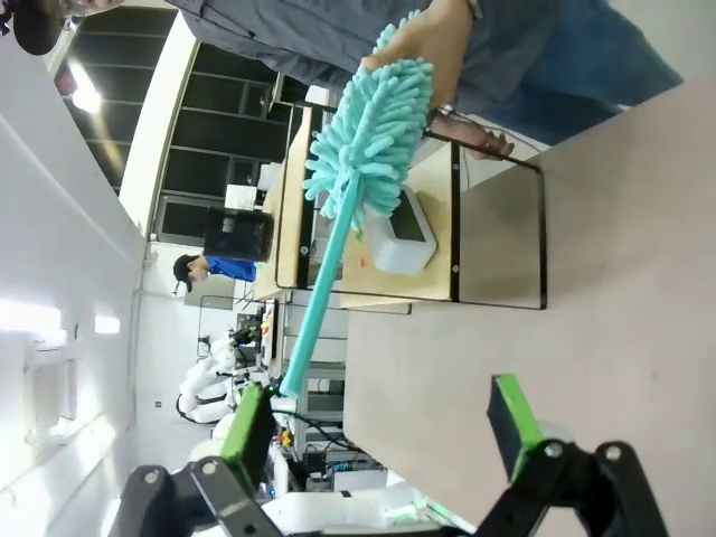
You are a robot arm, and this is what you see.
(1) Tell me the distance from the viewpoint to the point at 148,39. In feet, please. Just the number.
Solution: 17.1
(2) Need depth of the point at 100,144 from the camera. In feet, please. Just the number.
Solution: 17.0
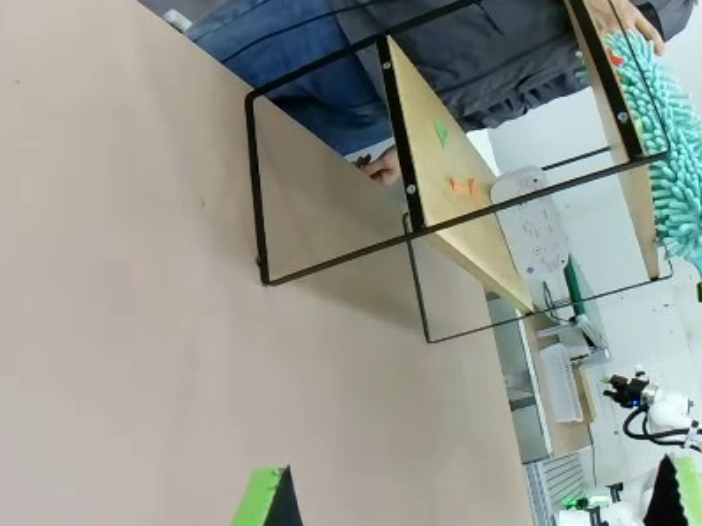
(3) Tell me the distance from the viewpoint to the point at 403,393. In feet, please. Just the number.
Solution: 2.5
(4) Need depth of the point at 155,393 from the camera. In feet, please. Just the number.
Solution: 1.3
